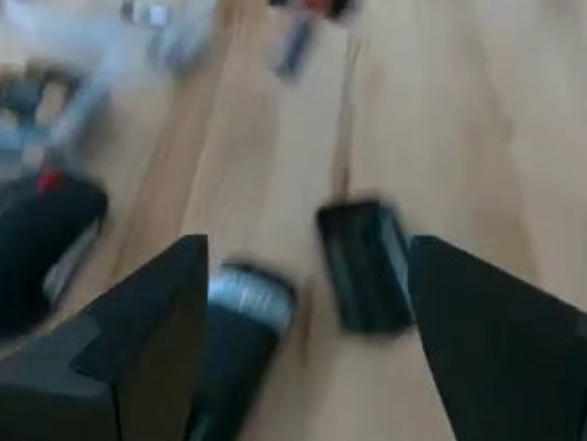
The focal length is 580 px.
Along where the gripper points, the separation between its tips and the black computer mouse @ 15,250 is 5.6 inches.
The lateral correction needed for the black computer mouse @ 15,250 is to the left.
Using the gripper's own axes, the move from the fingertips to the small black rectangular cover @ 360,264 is 1.6 inches to the right, 3.3 inches down and 5.7 inches forward.
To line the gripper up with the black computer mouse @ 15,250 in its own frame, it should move 4.8 inches to the left and 3.0 inches down.
